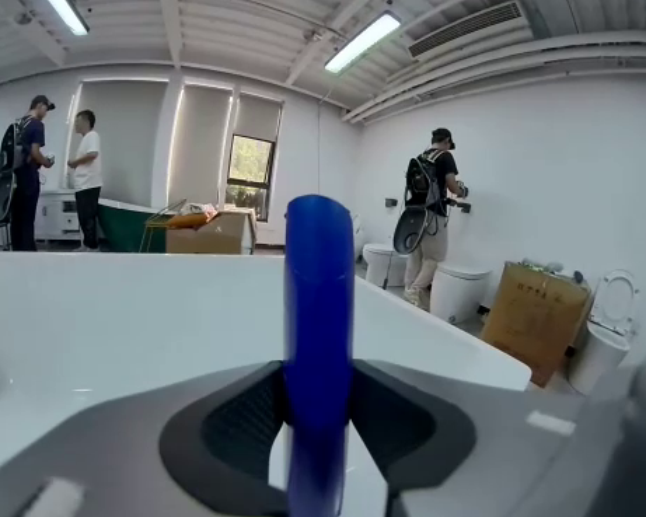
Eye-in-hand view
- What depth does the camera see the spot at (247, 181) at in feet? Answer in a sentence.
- The camera is separated from the spot at (247, 181) by 10.7 ft.
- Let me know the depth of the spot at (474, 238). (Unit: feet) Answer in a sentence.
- Measured from the camera, the spot at (474, 238) is 6.6 ft away.
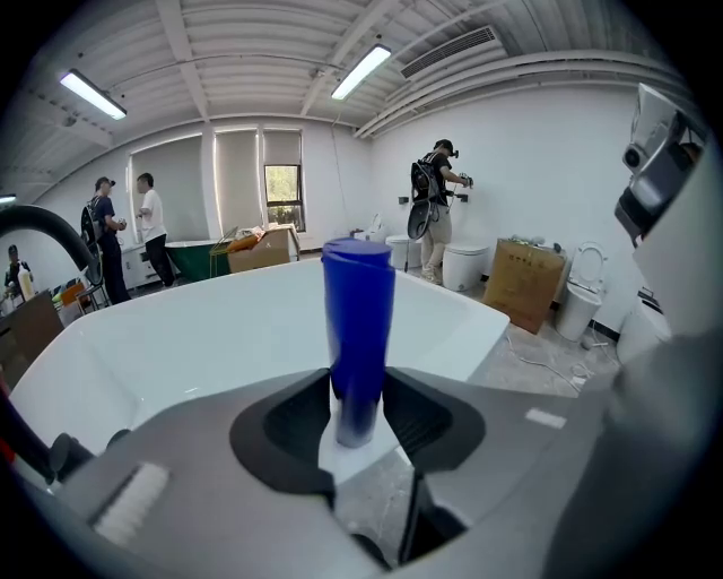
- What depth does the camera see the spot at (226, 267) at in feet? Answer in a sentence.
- The camera is separated from the spot at (226, 267) by 7.2 ft.
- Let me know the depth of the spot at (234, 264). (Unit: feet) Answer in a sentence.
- Measured from the camera, the spot at (234, 264) is 5.6 ft away.
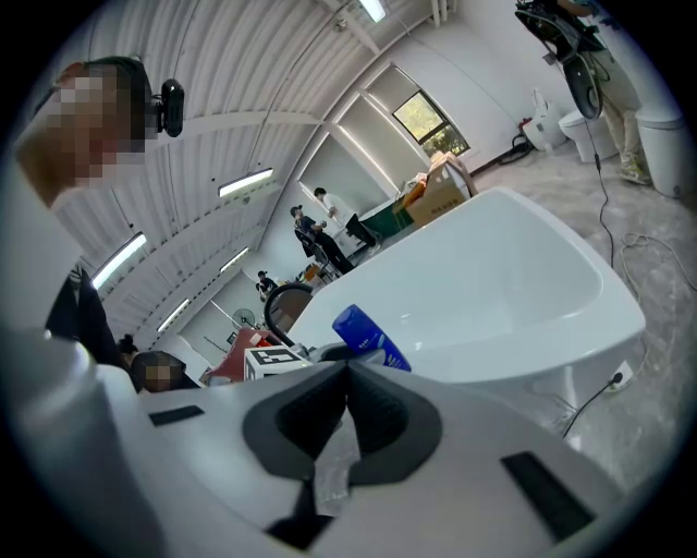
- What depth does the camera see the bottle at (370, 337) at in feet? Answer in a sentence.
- The camera is separated from the bottle at (370, 337) by 0.8 ft.
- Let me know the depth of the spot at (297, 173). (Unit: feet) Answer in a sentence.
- Measured from the camera, the spot at (297, 173) is 11.4 ft away.
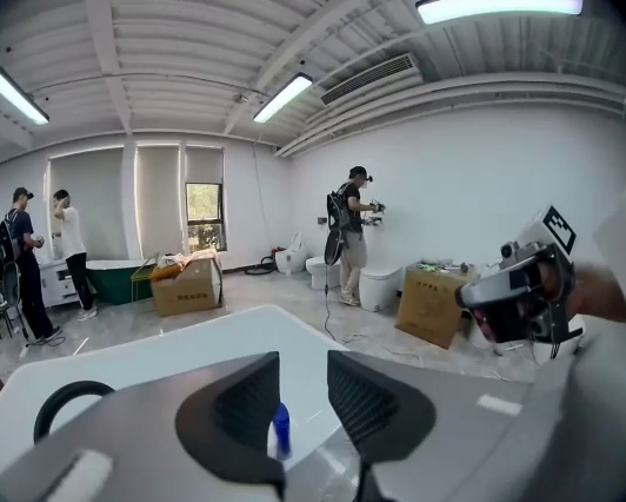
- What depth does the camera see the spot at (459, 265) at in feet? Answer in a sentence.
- The camera is separated from the spot at (459, 265) by 5.2 ft.
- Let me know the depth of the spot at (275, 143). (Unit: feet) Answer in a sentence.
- Measured from the camera, the spot at (275, 143) is 11.2 ft away.
